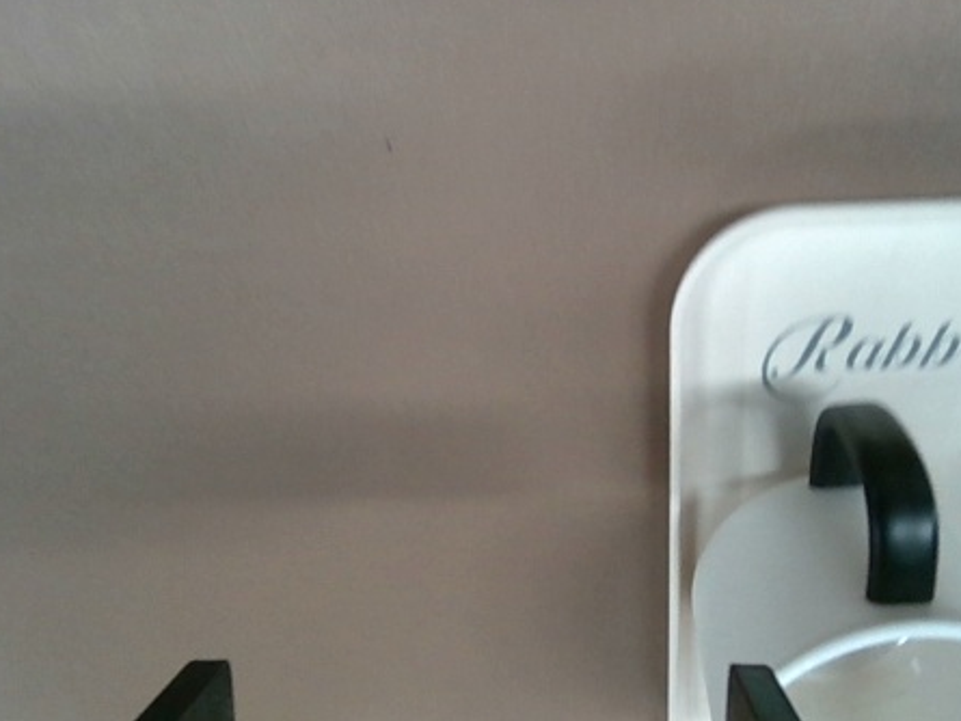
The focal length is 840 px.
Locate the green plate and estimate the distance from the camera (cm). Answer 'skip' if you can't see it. skip
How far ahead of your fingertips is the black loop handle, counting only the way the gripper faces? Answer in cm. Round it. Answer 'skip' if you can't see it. 4 cm
